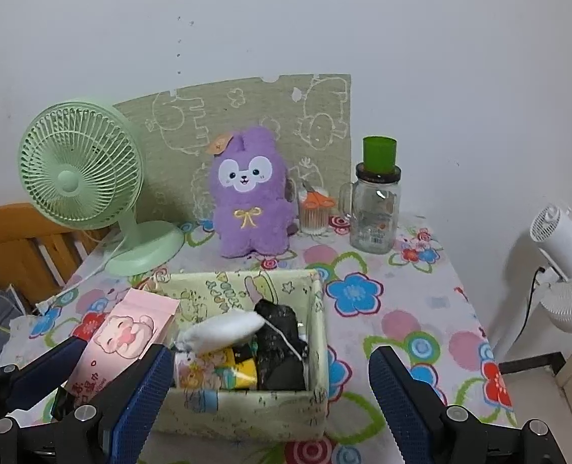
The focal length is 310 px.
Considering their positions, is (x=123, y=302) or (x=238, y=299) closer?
(x=123, y=302)

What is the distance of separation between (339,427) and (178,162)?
0.55m

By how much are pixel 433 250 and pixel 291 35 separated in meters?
0.45

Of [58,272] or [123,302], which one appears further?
[58,272]

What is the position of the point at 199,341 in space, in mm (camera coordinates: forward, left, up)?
(262, 78, -99)

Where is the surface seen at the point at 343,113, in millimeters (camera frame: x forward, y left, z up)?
(534, -106, 218)

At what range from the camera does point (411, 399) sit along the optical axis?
7.7cm

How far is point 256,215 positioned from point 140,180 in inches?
7.58

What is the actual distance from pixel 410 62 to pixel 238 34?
305 millimetres

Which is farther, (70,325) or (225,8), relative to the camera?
(225,8)

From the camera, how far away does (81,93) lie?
0.51m

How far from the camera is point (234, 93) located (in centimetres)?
52.4

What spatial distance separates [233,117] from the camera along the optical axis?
54.7 cm

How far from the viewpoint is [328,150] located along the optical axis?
57.4cm

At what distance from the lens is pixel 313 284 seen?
0.32 m

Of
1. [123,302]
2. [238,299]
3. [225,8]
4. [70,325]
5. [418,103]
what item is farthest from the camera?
[418,103]

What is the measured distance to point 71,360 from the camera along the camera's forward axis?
4.80 inches

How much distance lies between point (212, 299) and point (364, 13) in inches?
20.43

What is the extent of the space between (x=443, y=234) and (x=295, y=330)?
493 mm

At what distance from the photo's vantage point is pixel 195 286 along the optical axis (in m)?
0.34

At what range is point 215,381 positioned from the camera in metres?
0.25

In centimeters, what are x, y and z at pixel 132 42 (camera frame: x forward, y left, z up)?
(45.9, 28.0, 37.4)

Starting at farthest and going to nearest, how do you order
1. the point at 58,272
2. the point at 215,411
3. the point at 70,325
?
1. the point at 58,272
2. the point at 70,325
3. the point at 215,411
